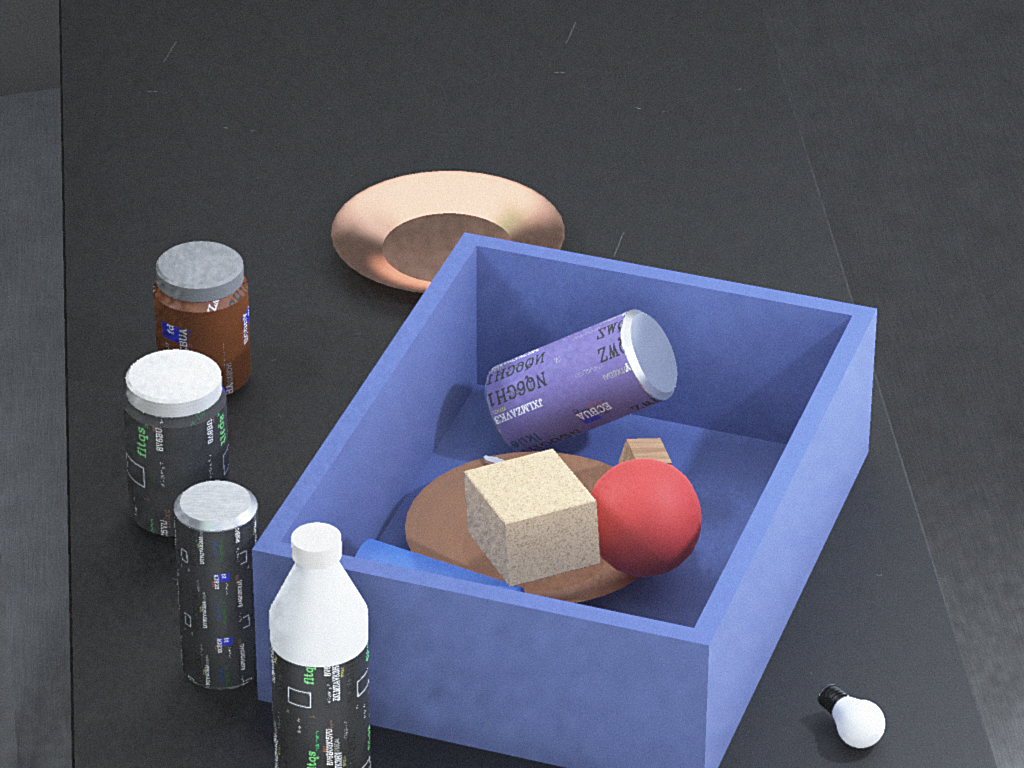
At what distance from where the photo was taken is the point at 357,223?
3.128 meters

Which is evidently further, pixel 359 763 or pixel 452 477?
pixel 452 477

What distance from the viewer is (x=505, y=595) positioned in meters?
2.563

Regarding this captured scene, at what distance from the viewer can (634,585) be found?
9.079 ft

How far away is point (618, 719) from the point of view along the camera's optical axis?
2577mm

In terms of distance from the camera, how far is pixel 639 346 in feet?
9.252

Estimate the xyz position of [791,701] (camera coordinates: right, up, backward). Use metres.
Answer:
(0.180, -0.205, -2.669)

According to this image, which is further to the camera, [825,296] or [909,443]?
[909,443]

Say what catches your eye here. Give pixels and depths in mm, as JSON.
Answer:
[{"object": "jar", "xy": [205, 307], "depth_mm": 2906}, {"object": "plate", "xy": [432, 220], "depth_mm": 3150}]

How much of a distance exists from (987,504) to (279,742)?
1990mm

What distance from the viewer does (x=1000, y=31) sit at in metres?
5.307

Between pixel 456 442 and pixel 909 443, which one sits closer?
pixel 456 442

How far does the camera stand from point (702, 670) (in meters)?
2.534

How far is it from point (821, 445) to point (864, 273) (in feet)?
6.905

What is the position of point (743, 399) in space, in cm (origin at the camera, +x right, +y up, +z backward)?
(16.2, -1.1, -289.6)

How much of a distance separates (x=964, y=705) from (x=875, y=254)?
2228 mm

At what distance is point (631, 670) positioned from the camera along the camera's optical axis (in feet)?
8.374

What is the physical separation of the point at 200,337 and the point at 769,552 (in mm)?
492
